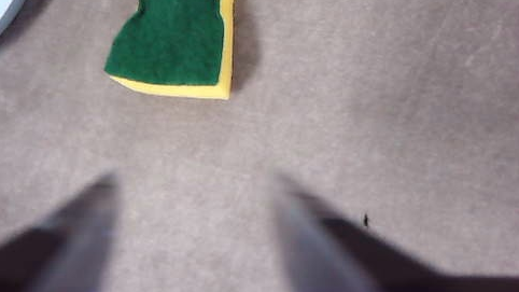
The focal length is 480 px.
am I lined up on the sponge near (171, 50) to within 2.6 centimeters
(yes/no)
Yes.
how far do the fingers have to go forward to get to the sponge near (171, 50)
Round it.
Moving straight along its axis, the tool tip reaches the level of the sponge near (171, 50) after 12 centimeters.
